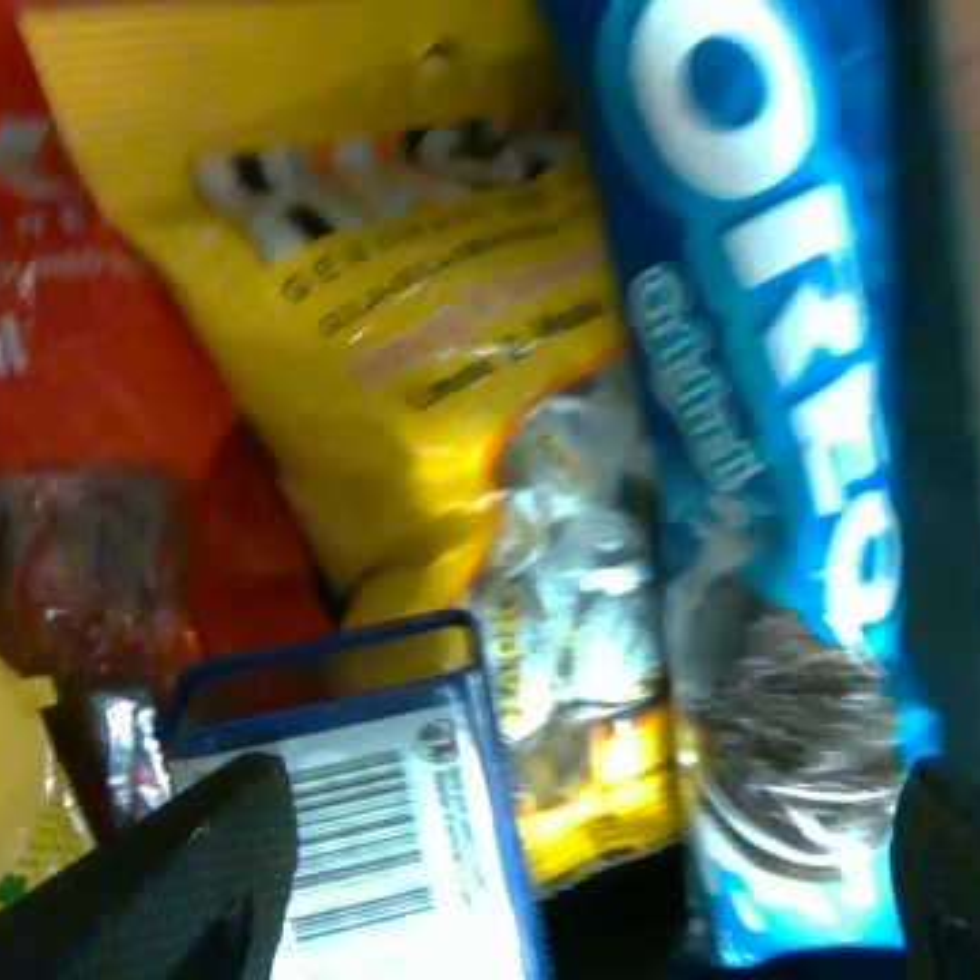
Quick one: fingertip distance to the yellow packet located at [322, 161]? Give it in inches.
3.7 inches
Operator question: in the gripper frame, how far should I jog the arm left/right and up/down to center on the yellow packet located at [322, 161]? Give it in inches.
1.4 inches left and 2.3 inches up
